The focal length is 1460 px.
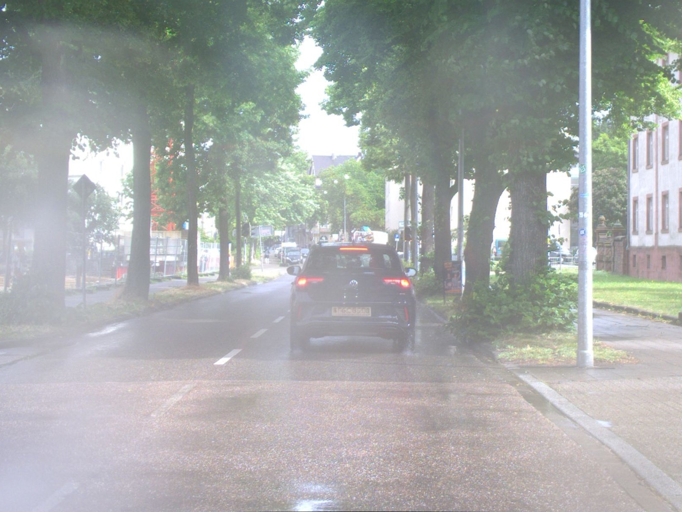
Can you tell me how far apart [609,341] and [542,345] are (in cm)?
154

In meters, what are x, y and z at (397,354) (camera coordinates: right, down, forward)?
(0.76, 1.32, 19.67)

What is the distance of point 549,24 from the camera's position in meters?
21.2

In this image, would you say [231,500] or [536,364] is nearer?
[231,500]

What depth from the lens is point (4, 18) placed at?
89.8 ft

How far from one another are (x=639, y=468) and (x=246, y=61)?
105 feet

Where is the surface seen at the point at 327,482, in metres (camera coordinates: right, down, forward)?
(-0.08, 1.36, 8.82)

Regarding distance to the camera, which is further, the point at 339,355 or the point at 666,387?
the point at 339,355

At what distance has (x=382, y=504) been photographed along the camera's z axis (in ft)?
27.1

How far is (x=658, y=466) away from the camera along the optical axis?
9.61 metres

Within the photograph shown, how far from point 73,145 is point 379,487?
18921 millimetres

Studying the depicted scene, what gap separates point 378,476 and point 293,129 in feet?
185

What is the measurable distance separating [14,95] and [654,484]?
19.8 m

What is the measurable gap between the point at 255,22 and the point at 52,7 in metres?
10.3

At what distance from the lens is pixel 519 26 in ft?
72.4

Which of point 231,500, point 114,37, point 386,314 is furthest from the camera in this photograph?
point 114,37

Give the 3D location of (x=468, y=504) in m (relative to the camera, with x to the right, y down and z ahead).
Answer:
(0.71, 1.38, 8.17)

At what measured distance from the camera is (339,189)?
19826 millimetres

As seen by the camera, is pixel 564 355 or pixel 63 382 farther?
pixel 564 355

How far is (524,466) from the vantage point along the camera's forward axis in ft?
30.6

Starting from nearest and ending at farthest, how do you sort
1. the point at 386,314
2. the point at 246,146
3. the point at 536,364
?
the point at 536,364
the point at 386,314
the point at 246,146

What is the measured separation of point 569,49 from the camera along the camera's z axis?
21319 millimetres

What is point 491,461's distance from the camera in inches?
381
